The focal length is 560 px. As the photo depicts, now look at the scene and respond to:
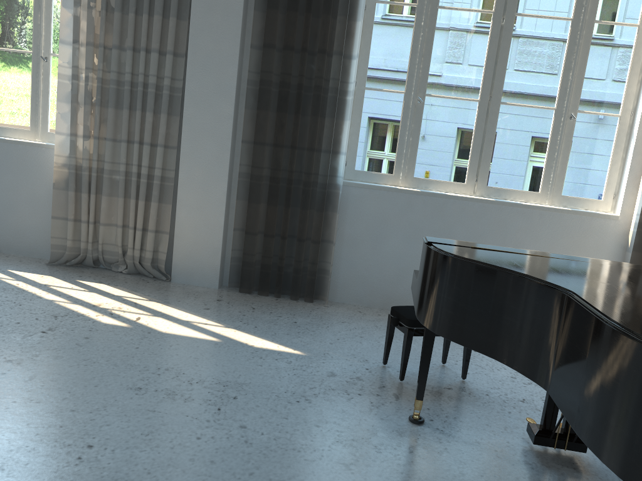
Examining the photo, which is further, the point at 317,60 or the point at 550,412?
the point at 317,60

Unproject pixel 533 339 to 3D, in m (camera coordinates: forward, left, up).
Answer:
(1.66, -0.63, -0.27)

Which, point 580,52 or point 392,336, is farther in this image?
point 580,52

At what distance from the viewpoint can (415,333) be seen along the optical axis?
9.27 ft

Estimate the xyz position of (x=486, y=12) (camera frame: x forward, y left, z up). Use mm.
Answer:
(3894, -1157, 1646)

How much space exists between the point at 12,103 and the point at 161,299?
2.12 meters

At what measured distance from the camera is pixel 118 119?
164 inches

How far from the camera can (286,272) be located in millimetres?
4238

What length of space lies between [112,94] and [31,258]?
1.48 m

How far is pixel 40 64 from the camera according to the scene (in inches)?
170

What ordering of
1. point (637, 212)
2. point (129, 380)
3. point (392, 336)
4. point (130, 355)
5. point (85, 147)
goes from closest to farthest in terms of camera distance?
point (129, 380), point (130, 355), point (392, 336), point (637, 212), point (85, 147)

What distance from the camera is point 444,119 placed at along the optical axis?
404 cm

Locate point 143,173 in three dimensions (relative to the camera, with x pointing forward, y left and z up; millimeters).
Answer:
(4134, 1322, 553)

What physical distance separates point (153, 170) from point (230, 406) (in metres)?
2.38

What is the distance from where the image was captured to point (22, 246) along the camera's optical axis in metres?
4.49

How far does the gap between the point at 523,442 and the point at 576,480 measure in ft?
0.93

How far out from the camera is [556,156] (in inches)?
156

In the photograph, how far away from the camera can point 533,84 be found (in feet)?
12.9

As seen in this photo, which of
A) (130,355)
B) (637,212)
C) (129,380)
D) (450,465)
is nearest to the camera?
(450,465)

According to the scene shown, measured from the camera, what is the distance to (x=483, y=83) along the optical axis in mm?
3964

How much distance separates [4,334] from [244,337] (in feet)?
4.07

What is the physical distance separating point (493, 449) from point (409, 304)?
194 centimetres

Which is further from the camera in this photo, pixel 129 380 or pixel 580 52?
pixel 580 52
